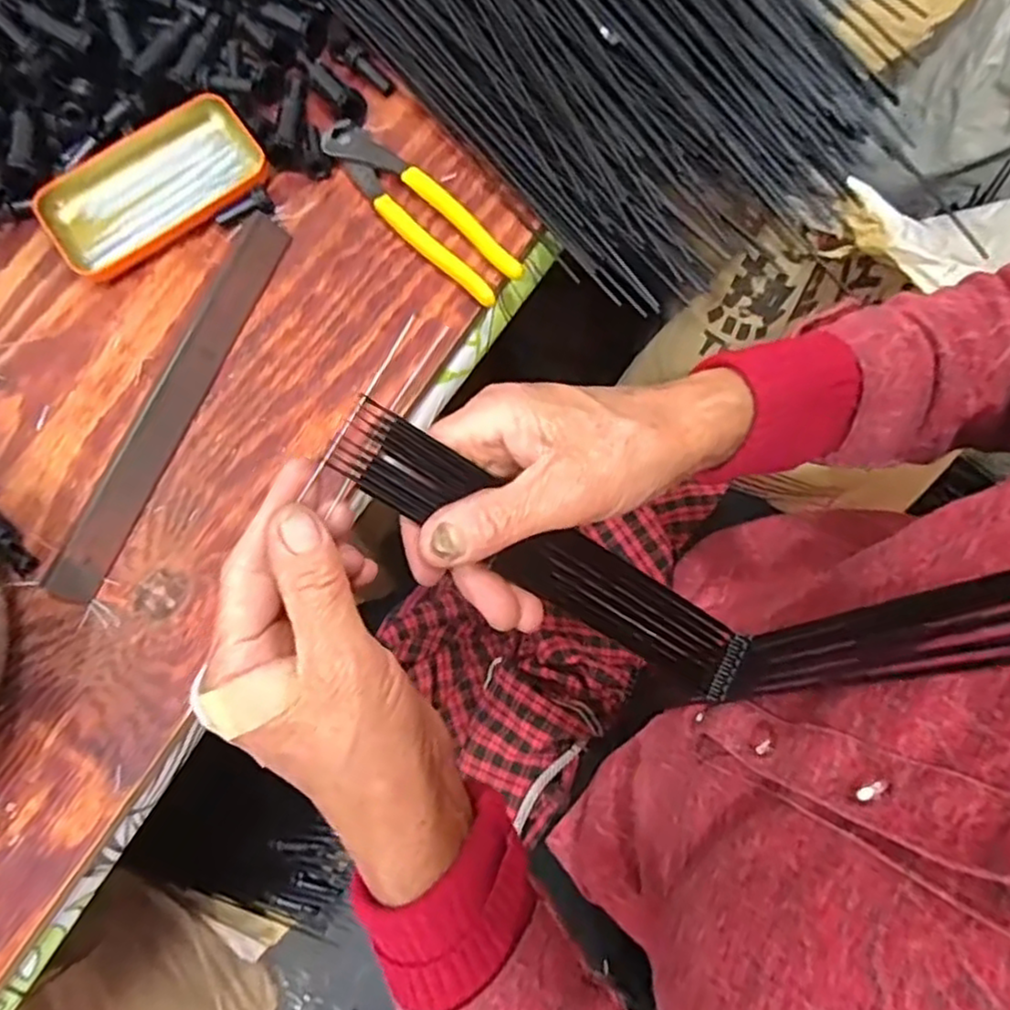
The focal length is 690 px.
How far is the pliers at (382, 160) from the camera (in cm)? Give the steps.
Opposite edges: (335, 125), (507, 282)
True size parallel to the image plane ≈ 15.5 cm
Apparent size = √((507 − 335)² + (282 − 125)²) = 233 px
Distance from the camera = focal length × true size ÷ apparent size = 690 × 15.5 ÷ 233 = 45.9 cm
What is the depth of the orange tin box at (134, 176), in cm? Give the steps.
Opposite edges: (55, 247), (250, 131)
True size parallel to the image plane ≈ 15.2 cm
Apparent size = √((250 − 55)² + (247 − 131)²) = 227 px
Distance from the camera = focal length × true size ÷ apparent size = 690 × 15.2 ÷ 227 = 46.2 cm
